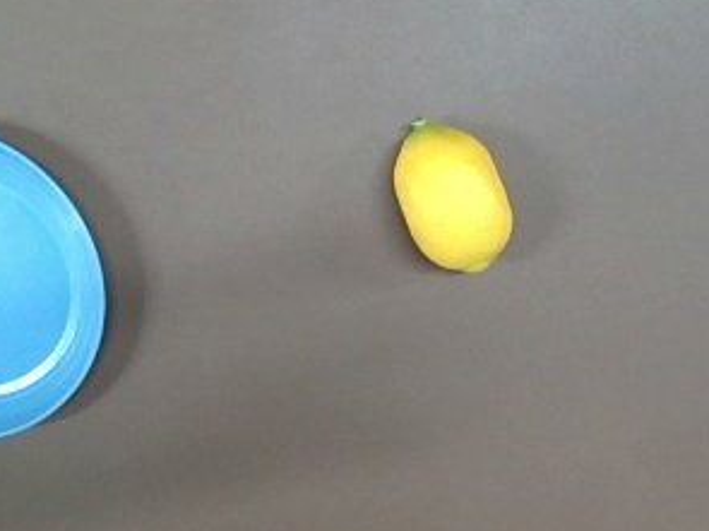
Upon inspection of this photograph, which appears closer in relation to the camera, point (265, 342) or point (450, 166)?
point (450, 166)

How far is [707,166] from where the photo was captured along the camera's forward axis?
556 mm

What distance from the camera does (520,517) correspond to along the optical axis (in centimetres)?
59.8

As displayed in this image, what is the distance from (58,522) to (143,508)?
0.06 metres

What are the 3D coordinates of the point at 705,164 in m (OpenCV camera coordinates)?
(0.211, -0.061, 0.556)

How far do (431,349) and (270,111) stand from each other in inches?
6.91

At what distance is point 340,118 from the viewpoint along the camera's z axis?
57.2 cm

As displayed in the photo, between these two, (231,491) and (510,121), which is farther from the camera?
(231,491)

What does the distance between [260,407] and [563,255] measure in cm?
21.6

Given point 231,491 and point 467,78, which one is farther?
point 231,491

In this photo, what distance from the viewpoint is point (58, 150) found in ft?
1.94

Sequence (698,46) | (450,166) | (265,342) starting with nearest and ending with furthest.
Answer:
(450,166), (698,46), (265,342)

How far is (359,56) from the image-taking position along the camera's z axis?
564mm

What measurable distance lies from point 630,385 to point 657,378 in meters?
0.02

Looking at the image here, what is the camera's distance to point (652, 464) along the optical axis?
0.59 metres

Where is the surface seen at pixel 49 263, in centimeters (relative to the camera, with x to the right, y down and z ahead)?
(-18.7, 0.0, 58.8)

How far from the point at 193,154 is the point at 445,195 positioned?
0.560 ft

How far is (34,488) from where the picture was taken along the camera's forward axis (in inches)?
24.60

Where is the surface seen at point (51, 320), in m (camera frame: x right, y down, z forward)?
(-0.188, 0.035, 0.593)

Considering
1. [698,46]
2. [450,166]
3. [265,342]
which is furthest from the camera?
[265,342]

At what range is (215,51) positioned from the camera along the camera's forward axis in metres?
0.57

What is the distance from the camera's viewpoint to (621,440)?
0.58m

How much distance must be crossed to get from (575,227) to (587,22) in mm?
118
